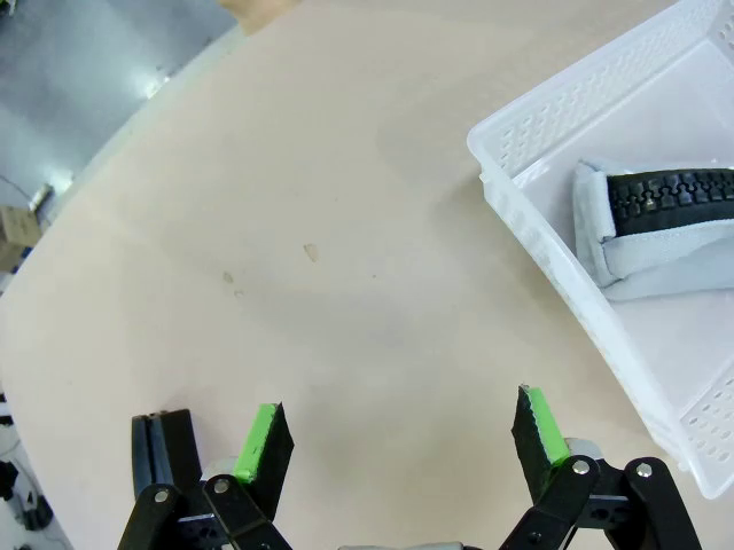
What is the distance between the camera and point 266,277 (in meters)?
0.262

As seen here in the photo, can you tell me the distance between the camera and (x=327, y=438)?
0.793 ft

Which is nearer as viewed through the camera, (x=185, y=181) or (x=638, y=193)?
(x=638, y=193)

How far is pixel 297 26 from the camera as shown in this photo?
28.6 cm

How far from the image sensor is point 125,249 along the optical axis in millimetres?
289

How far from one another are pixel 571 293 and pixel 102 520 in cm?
39.0

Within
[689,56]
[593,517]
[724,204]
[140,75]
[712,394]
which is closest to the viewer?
[593,517]

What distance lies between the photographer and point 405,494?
0.750 feet

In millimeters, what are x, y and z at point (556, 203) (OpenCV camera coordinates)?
(115, -47, 232)

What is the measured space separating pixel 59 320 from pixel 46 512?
1.948 metres

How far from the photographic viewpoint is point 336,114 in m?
0.268

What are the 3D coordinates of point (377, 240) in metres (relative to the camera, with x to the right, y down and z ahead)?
(0.007, -0.025, 0.251)

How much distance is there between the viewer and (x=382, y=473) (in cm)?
23.3

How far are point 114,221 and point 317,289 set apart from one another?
7.43 inches

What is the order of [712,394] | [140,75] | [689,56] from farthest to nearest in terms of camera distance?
[140,75] > [689,56] > [712,394]

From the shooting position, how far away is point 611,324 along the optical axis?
15.1 centimetres

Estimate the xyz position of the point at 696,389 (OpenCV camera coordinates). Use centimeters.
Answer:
(20.7, 6.8, 19.8)

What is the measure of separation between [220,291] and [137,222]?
10.0 centimetres

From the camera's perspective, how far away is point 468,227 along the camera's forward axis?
242 mm

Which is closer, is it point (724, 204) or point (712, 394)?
point (724, 204)

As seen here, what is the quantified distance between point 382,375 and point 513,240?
0.365 feet

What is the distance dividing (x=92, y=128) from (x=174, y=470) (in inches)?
68.30
